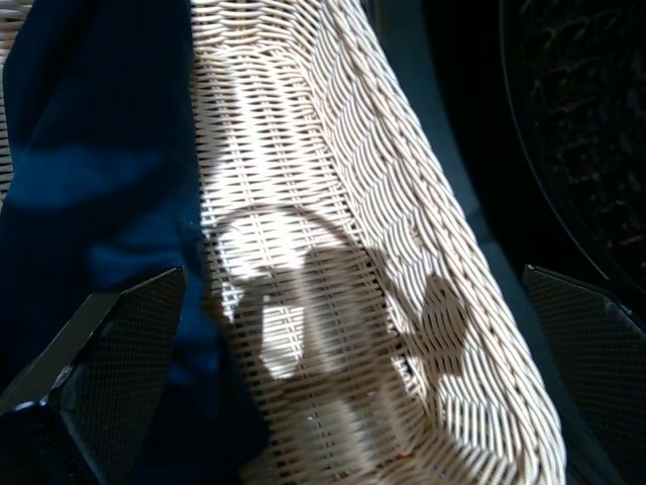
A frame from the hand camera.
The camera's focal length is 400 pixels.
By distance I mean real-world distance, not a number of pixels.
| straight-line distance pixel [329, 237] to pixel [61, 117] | 6 in. |
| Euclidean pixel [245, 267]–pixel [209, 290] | 1 in. |
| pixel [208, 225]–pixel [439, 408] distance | 7 in. |
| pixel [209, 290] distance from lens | 9 in. |
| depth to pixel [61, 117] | 8 in. |
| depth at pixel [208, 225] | 9 in. |
